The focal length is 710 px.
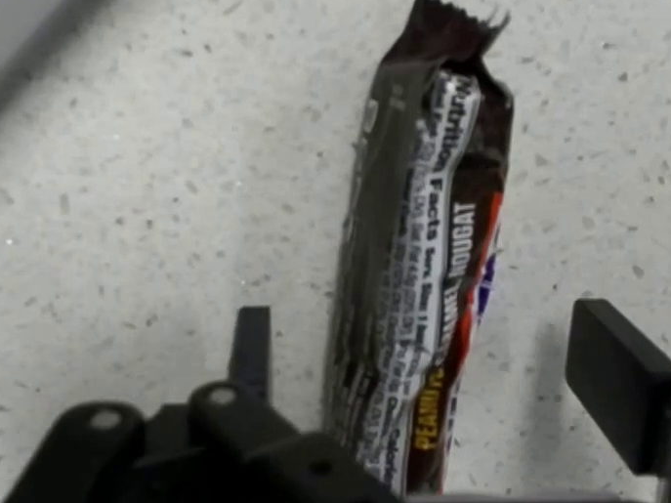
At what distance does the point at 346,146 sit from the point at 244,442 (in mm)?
84

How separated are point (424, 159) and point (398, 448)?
6.6cm

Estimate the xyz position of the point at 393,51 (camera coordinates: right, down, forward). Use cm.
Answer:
(1.2, -4.4, 15.8)

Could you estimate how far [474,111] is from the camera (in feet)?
0.45

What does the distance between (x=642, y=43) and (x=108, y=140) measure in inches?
4.80

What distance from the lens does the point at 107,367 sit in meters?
0.18

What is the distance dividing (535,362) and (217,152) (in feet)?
0.32

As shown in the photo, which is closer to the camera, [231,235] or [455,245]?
[455,245]

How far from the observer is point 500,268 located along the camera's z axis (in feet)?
0.58

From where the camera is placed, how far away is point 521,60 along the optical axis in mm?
163

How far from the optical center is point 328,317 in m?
0.18

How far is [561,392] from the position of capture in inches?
7.40

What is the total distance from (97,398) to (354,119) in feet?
0.32

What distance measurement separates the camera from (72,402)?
182 mm

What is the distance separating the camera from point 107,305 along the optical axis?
0.17 meters

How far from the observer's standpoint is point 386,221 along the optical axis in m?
0.15

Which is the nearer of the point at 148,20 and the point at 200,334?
the point at 148,20

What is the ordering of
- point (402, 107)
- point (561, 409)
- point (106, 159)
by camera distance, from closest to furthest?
point (402, 107) < point (106, 159) < point (561, 409)

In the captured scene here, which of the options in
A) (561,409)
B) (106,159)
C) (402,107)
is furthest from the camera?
(561,409)

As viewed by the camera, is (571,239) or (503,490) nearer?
(571,239)

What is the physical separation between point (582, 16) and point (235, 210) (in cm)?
8.9

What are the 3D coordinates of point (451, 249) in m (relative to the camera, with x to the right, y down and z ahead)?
(0.024, 0.000, 0.149)

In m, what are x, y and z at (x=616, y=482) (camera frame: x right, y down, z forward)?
(0.076, 0.062, 0.197)
